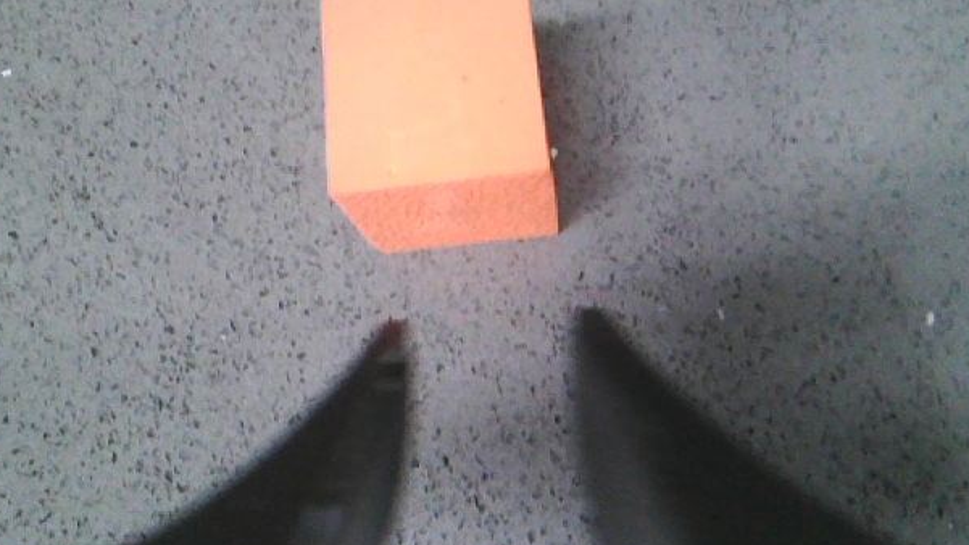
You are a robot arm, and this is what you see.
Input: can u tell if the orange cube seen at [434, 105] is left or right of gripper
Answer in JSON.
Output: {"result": "left"}
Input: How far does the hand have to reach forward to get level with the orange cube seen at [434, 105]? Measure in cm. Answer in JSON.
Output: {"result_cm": 10.6}
